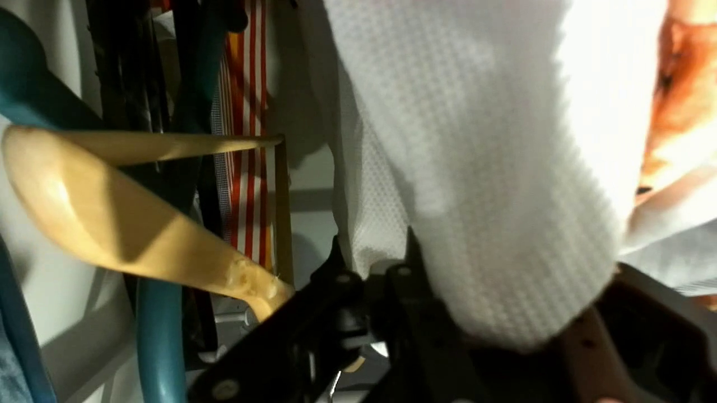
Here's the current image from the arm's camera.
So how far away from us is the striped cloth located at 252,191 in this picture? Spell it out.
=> forty-four centimetres
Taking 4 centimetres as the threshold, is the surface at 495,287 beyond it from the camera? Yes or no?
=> yes
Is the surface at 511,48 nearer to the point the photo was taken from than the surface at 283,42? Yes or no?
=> yes
